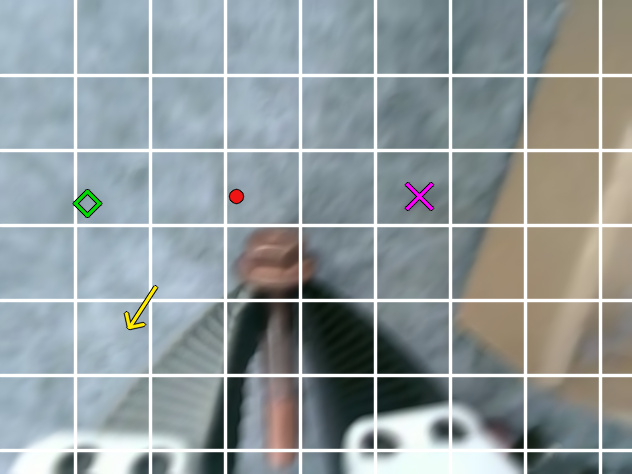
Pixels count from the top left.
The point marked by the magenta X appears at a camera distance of 123 millimeters.
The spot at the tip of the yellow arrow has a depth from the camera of 121 millimeters.
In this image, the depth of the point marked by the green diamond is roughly 114 millimeters.
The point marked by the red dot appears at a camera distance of 115 millimeters.
